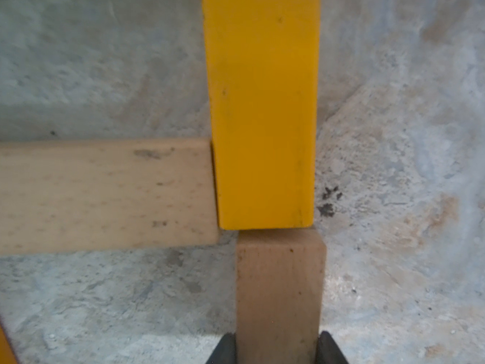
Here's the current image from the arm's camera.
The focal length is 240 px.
The yellow block at <261, 9>, left or right of the fingertips, and how much?
-> 0.4cm left
Measured only along the gripper's pointing direction, how far away from the fingertips is the yellow block at <261, 9>?
-> 1.1cm
